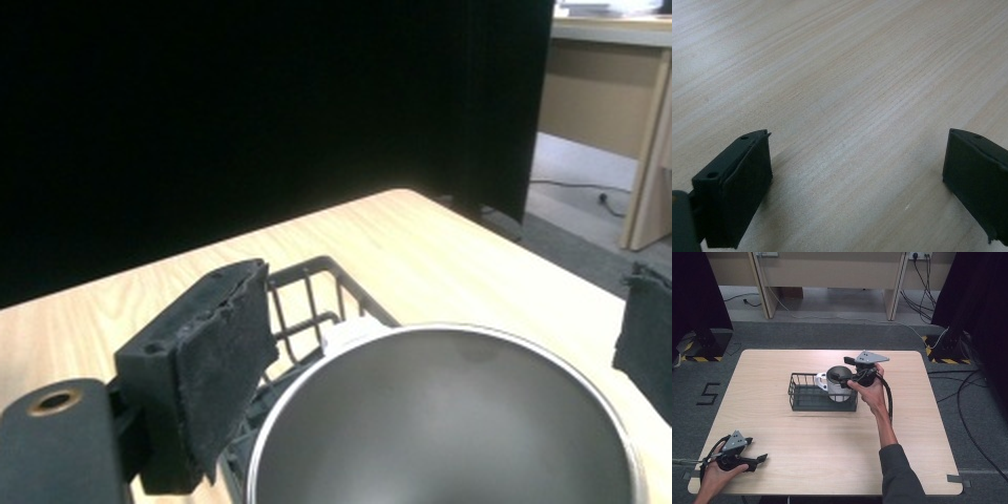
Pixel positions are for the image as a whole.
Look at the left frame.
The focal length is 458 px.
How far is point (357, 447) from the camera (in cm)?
14.0
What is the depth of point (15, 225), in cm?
70.1
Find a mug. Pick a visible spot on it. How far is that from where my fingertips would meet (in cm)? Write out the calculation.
Where the fingertips would meet: pixel (438, 278), depth ≈ 11.2 cm
Mug: pixel (442, 419), depth ≈ 14.7 cm
Ahead = object depth - fingertip depth = 14.7 - 11.2 = 3.5 cm
Right of the fingertips ≈ 0.4 cm
Down from the fingertips ≈ 4.7 cm
Straight-line distance = √(ahead² + right² + down²) = √(3.5² + 0.4² + 4.7²) = 5.9 cm
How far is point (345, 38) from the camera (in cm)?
93.6
